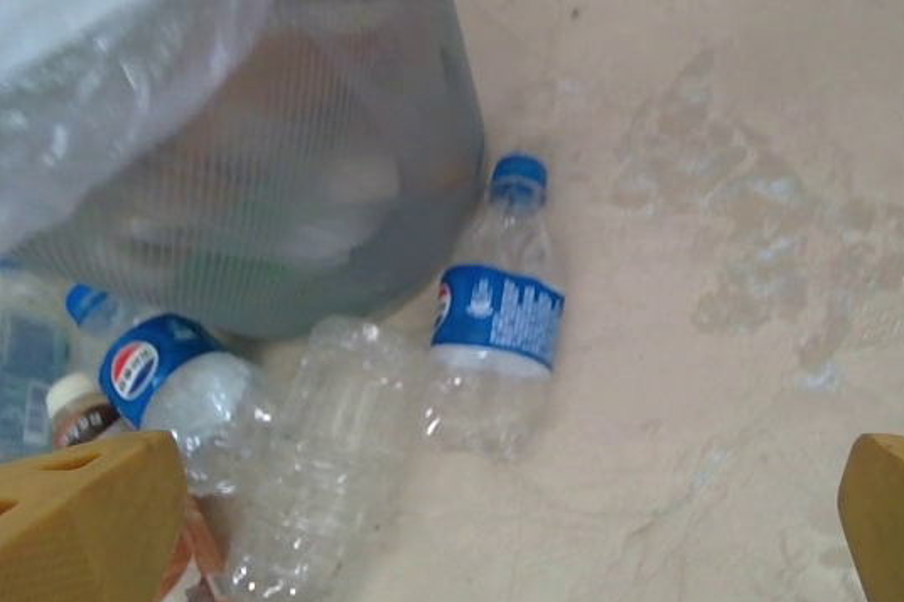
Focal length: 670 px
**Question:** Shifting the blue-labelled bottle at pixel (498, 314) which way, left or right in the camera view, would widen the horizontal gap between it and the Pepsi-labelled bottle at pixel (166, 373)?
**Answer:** right

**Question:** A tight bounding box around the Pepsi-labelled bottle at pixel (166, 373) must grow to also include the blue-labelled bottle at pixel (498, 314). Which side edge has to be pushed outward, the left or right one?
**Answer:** right

